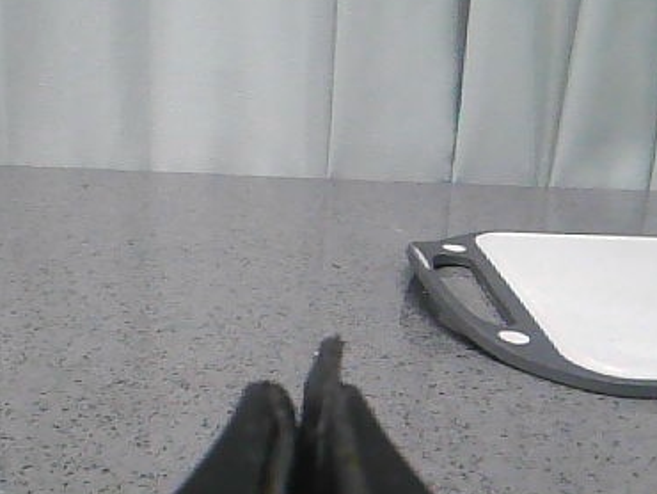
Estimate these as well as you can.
Prompt: Depth estimate for the spot at pixel [308, 144], please. Use a full sentence.
Response: The spot at pixel [308, 144] is at a depth of 78.6 centimeters.

Prompt: Between the spot at pixel [620, 311] and the spot at pixel [84, 157], what's the distance? Use a full sentence.
Response: Measured point to point, the spot at pixel [620, 311] and the spot at pixel [84, 157] are 49.2 centimeters apart.

Prompt: How far does the camera sit from the spot at pixel [620, 288]? Use a full sentence.
Response: In camera coordinates, the spot at pixel [620, 288] has a depth of 52.7 centimeters.

Prompt: How much distance separates the camera from the spot at pixel [400, 253]? Use a full sentence.
Response: Relative to the camera, the spot at pixel [400, 253] sits at a depth of 58.8 centimeters.

